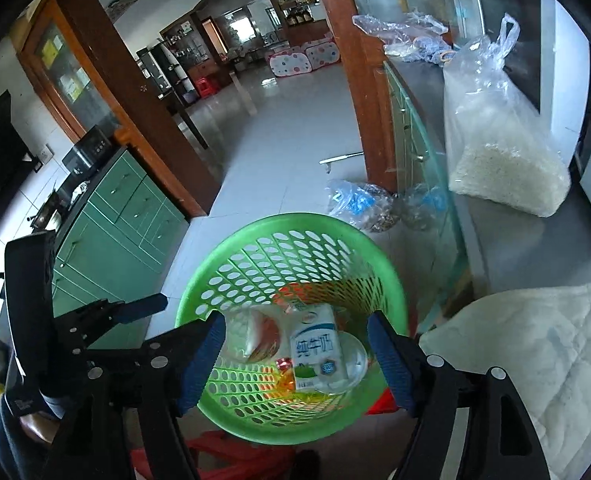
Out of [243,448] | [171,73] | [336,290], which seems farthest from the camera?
[171,73]

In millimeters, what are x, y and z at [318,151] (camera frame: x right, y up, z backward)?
(154, 612, -1581)

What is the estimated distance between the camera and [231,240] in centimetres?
32.0

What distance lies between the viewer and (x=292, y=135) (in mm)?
1836

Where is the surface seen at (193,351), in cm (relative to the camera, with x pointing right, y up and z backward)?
(-3.9, -4.2, -7.8)

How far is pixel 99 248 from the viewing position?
92.9 centimetres

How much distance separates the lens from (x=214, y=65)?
3.753m

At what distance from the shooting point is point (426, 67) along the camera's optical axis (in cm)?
38.4

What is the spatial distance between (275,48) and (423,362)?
19.333 ft

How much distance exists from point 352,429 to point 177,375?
86.3 centimetres

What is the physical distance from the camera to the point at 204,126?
2804 millimetres

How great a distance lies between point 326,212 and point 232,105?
9.008 feet

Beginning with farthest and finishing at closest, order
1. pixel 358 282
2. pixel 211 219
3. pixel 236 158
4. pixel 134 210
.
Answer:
1. pixel 236 158
2. pixel 211 219
3. pixel 134 210
4. pixel 358 282

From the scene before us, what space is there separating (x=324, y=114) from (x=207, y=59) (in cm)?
377.5

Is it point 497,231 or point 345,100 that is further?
point 345,100

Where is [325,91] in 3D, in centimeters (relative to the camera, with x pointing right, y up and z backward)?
(32.5, 165.3, -229.1)

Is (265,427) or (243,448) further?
(243,448)

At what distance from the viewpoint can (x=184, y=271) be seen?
132.5 centimetres

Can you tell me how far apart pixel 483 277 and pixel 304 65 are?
382.8 cm

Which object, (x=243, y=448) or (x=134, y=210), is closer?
(x=243, y=448)

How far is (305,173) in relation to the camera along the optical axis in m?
1.480

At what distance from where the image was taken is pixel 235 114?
8.698ft

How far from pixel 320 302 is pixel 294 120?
1989 millimetres
